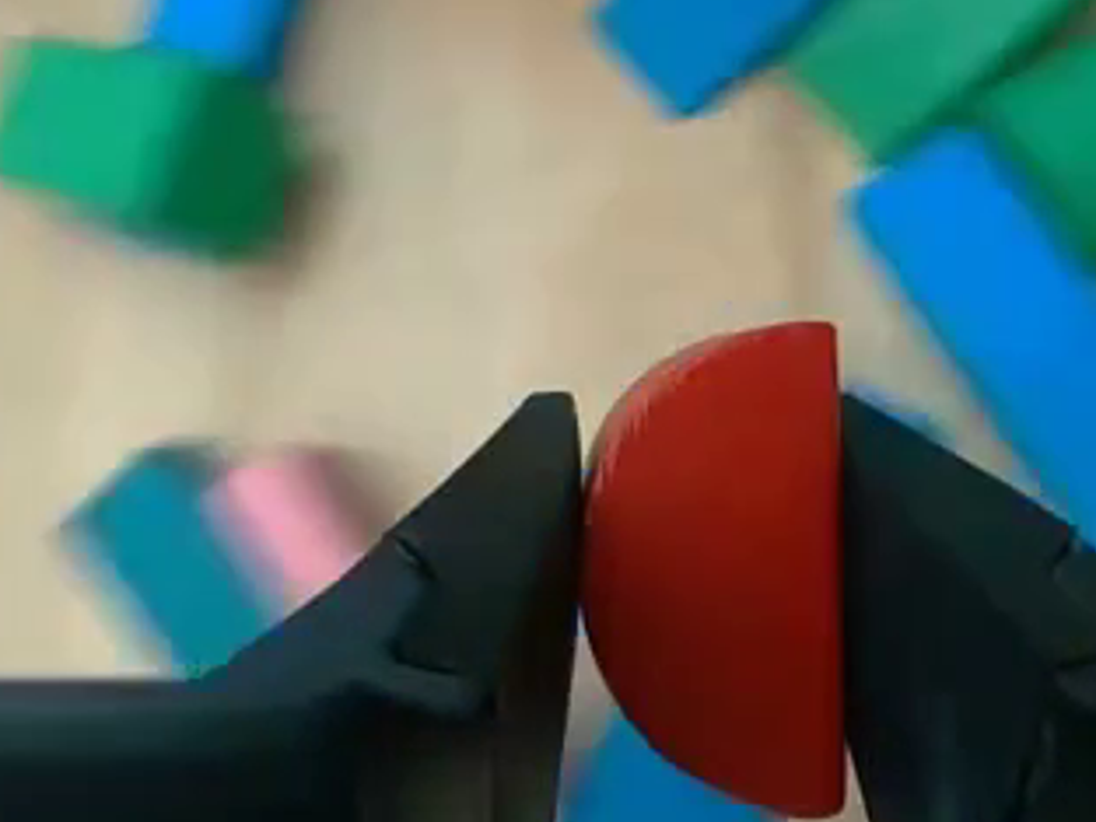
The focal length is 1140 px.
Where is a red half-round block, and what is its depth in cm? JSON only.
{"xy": [709, 568], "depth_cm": 8.7}
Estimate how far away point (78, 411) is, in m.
0.221
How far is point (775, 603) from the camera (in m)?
0.087
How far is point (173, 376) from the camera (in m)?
0.219
